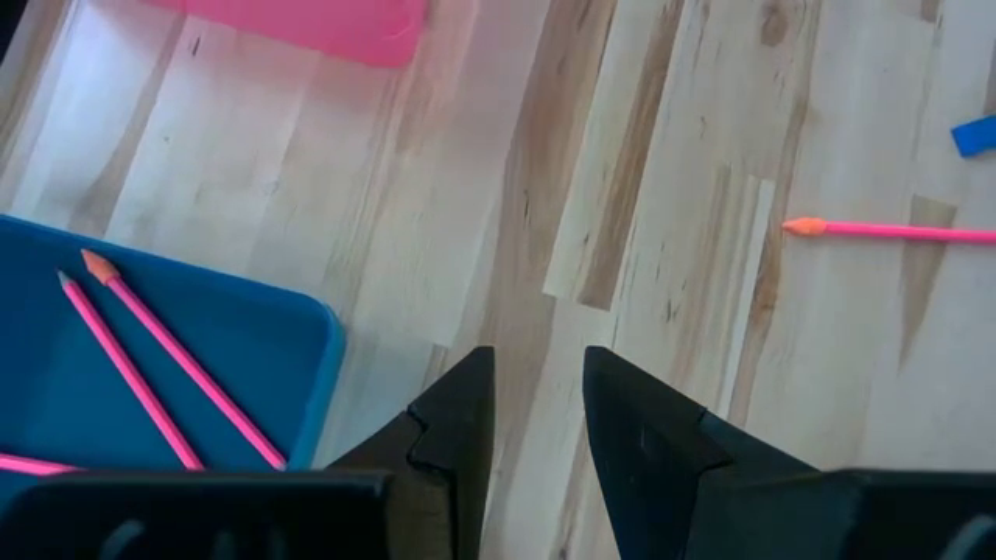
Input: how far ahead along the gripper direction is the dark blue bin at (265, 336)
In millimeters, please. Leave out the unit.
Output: 177
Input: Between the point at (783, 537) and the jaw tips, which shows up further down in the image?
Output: the point at (783, 537)
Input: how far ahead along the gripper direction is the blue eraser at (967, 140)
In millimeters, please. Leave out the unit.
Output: 258
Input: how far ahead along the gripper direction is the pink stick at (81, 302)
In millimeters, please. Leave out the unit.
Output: 176
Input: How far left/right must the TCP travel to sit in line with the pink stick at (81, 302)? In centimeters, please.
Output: 25.9 left
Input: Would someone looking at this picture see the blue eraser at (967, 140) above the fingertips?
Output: yes
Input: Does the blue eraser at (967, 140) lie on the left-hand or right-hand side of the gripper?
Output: right
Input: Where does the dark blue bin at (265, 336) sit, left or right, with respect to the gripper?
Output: left
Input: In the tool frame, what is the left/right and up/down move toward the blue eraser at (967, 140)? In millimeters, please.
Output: 306 right and 32 up
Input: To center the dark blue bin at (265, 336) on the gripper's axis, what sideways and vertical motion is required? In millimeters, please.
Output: 153 left and 77 down
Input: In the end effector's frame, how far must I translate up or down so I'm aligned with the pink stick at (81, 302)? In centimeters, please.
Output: 5.5 down
